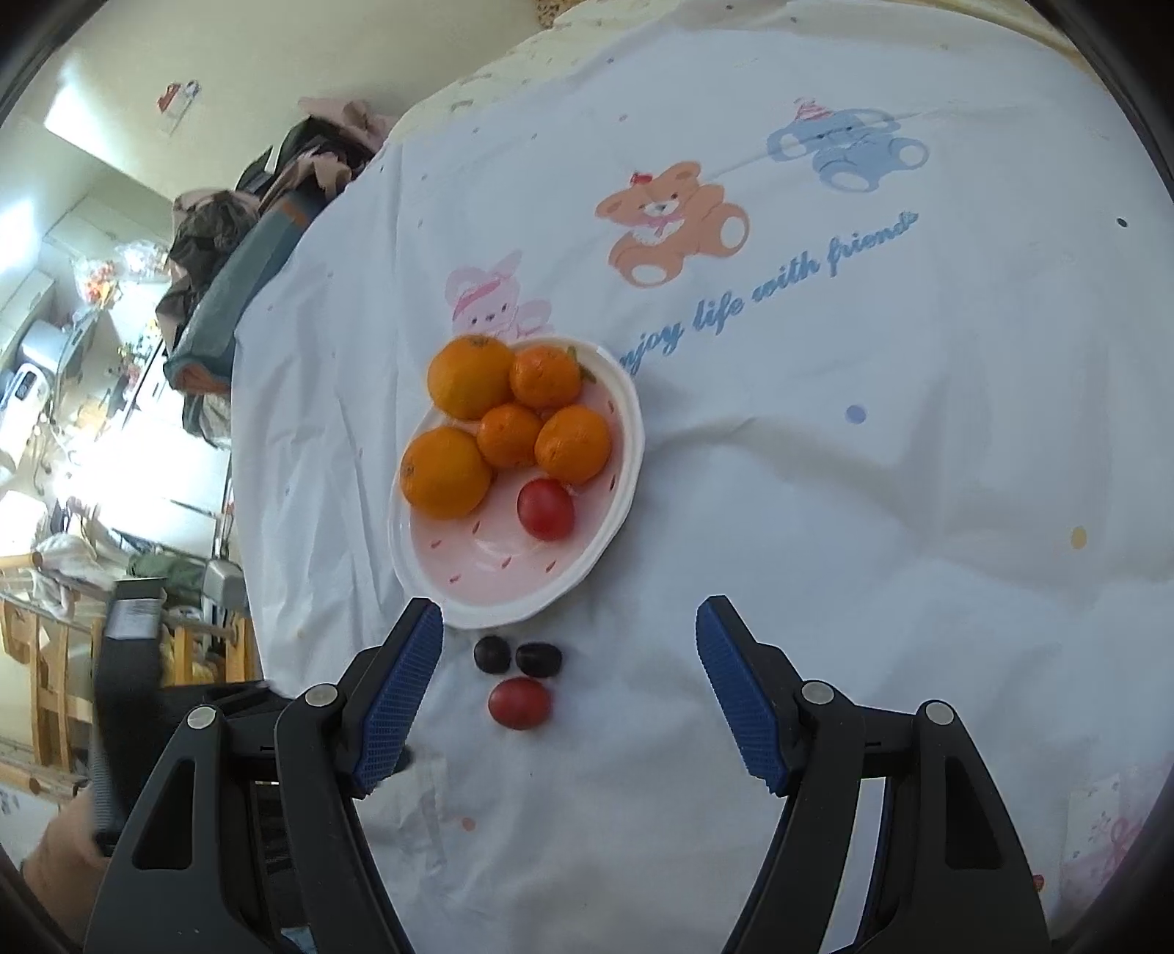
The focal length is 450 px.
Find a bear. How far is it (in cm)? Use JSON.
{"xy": [674, 216], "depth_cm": 28.0}
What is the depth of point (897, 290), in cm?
17.9
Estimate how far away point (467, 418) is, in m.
0.286
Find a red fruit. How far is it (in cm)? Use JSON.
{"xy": [544, 501], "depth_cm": 24.8}
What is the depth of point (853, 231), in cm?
20.1
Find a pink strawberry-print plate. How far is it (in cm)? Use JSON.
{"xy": [486, 574], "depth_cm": 27.7}
